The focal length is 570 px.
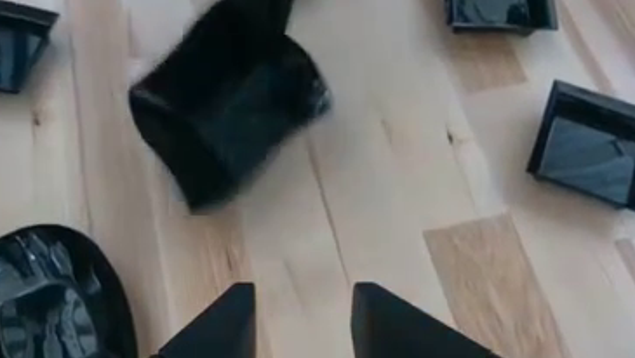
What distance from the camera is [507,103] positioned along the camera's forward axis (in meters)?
0.332

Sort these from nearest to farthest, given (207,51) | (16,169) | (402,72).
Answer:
1. (207,51)
2. (16,169)
3. (402,72)

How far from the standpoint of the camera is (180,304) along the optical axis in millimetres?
266

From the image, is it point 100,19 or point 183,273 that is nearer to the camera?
point 183,273

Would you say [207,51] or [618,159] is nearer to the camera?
[207,51]

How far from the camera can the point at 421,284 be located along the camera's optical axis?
278 mm

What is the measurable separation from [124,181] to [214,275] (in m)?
0.074

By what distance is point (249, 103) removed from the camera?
9.99 inches

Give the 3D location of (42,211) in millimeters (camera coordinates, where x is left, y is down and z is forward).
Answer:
(146, 17, 285)

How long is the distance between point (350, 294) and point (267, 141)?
84 millimetres

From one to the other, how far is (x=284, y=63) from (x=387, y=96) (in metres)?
0.085

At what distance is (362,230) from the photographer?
11.43 inches

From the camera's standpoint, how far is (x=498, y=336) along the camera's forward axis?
268 millimetres

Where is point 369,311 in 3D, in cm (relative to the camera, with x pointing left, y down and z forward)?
(-0.8, 2.2, 9.3)

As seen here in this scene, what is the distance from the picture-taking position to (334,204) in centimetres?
29.6

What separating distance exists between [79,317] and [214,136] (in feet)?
0.331

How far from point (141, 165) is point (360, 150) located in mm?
120

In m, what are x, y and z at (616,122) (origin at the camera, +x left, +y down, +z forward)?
(-0.157, -0.029, 0.318)

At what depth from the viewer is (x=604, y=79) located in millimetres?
342

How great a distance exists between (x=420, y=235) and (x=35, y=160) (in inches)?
8.33

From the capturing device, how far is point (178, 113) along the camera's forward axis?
233mm

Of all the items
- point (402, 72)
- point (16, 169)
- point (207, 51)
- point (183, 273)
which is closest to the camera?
point (207, 51)
